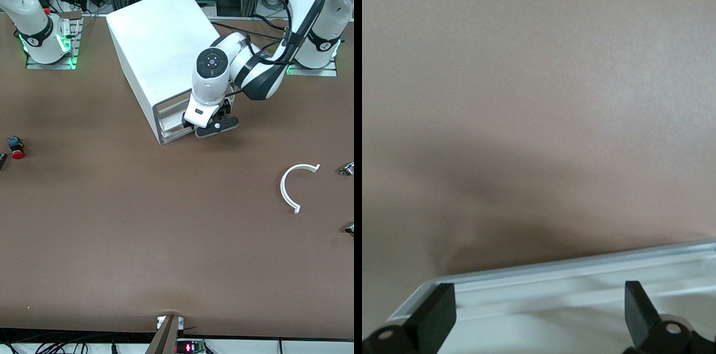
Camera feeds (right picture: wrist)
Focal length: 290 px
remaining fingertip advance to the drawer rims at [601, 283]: 69 mm
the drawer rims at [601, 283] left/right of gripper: right
